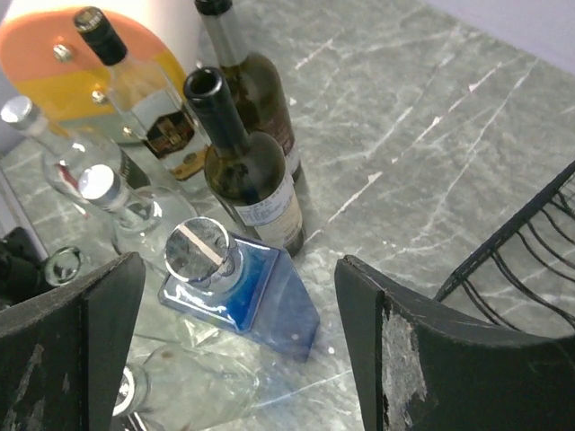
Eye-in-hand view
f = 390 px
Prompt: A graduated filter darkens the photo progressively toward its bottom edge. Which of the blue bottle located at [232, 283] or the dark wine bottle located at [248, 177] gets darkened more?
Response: the blue bottle

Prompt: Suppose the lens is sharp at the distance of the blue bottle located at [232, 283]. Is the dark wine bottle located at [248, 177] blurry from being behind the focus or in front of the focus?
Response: behind the focus

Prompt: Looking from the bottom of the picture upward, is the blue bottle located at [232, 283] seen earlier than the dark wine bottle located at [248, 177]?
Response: yes

